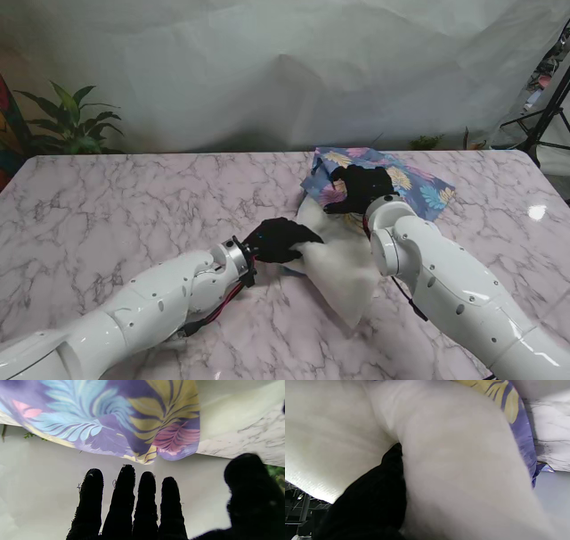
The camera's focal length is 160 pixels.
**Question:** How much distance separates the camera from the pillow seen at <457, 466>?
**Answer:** 7.2 cm.

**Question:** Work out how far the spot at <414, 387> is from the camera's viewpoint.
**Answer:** 8.9 cm.

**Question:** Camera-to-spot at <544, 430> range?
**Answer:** 17.4 cm.

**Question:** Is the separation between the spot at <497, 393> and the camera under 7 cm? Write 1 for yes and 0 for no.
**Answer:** 0

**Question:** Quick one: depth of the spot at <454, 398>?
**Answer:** 8.1 cm.

